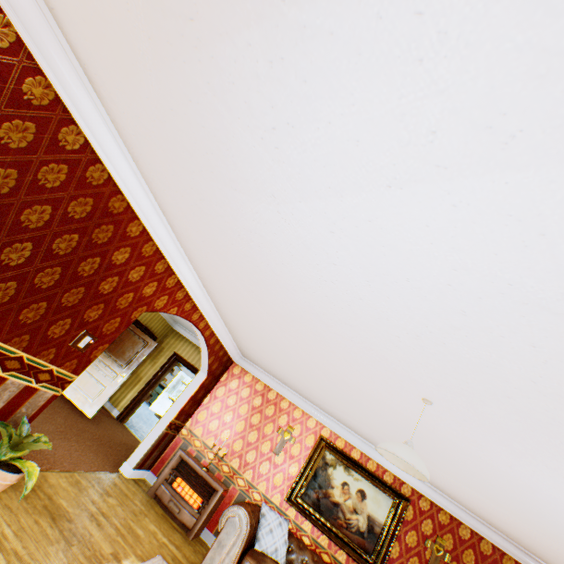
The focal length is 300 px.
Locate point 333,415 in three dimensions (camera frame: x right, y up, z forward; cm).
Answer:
(108, -282, 622)

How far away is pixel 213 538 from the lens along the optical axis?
5523mm

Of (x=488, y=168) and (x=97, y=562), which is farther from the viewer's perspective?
(x=97, y=562)

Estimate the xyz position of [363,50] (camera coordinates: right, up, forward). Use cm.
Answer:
(30, 84, 109)

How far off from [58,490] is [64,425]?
2.27m

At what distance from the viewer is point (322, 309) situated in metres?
2.84

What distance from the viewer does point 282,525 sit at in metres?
5.13

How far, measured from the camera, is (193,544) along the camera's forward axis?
510cm

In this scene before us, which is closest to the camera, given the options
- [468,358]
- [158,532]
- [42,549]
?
[468,358]

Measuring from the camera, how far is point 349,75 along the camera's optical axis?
3.88 ft

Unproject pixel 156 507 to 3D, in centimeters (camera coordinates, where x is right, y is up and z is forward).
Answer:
(-230, -413, 536)

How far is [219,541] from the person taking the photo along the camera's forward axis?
435cm

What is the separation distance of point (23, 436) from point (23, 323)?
4.02 feet

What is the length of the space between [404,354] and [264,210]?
5.56ft

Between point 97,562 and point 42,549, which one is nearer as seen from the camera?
point 42,549

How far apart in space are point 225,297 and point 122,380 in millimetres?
5014

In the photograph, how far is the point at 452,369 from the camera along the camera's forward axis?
7.50 ft

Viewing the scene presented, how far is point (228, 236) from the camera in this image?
2866 mm

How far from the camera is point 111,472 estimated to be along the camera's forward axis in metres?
5.29

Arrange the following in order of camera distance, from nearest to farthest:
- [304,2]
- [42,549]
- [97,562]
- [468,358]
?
[304,2], [468,358], [42,549], [97,562]

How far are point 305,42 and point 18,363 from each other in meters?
3.68

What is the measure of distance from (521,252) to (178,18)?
1930 mm
